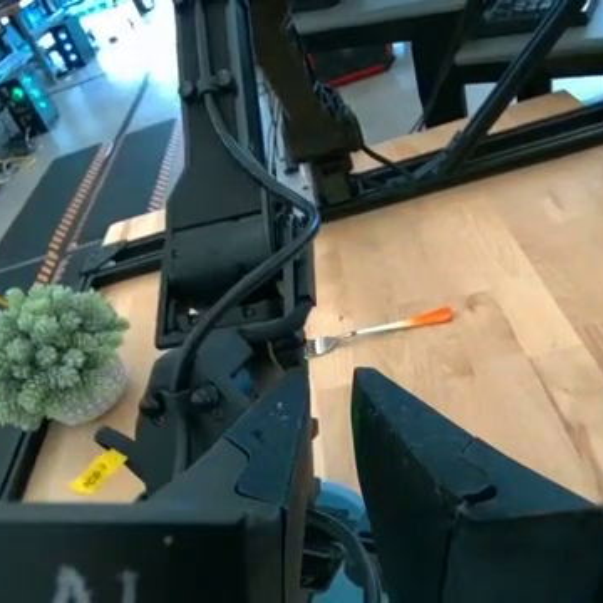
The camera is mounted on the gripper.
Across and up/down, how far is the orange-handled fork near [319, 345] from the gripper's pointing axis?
2.7cm to the right, then 16.7cm down.
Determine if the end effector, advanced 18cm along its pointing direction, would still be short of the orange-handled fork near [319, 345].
Yes.
